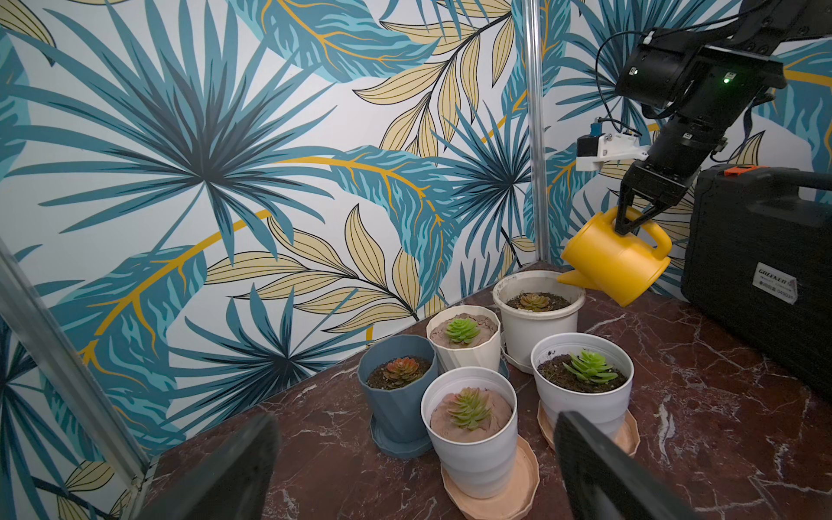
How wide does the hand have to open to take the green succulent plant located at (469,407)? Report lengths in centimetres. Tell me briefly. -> Something like 5.9 cm.
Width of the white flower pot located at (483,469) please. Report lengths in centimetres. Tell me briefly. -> Close to 11.6 cm.
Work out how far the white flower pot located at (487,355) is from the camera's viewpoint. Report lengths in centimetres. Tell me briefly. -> 49.6 cm.
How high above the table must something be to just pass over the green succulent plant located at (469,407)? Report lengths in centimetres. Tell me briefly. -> It reaches 10.8 cm.
